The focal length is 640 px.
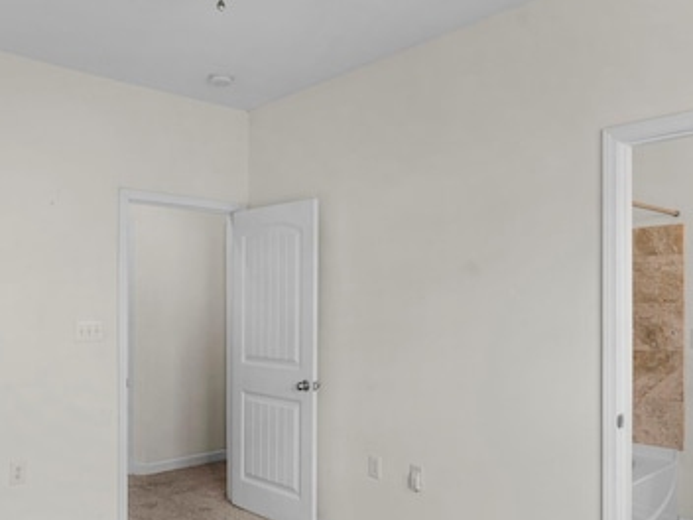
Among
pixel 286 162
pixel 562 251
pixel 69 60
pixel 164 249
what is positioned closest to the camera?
pixel 562 251

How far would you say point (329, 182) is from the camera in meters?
3.92

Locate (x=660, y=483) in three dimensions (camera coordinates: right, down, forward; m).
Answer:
(1.83, 1.31, 3.78)

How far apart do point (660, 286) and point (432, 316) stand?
6.00 ft

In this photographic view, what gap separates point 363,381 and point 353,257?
2.37ft

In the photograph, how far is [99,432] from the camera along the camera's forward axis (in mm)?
3634

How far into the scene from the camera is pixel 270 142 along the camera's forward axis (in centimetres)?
433

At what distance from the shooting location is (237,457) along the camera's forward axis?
4263mm

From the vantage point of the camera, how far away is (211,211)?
4.31 metres

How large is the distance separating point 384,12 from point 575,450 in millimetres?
2143

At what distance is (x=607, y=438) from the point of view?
2.65 metres

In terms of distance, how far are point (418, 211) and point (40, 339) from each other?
2.19 meters

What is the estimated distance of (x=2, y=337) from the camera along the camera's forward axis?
328cm

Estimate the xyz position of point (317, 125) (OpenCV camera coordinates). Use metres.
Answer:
(-0.18, -0.82, 4.01)

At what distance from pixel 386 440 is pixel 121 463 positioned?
1.62m

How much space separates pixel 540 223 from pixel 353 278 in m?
1.18

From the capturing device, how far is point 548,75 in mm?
2971

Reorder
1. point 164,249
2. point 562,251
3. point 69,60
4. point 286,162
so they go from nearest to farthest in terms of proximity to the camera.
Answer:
point 562,251 → point 69,60 → point 286,162 → point 164,249

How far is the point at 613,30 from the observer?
2.77 metres

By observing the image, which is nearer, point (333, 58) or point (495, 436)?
point (495, 436)

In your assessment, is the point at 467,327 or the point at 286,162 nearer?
the point at 467,327

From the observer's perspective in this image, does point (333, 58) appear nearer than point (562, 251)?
No

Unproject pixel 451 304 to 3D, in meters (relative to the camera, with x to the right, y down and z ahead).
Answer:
(0.52, 0.23, 3.26)
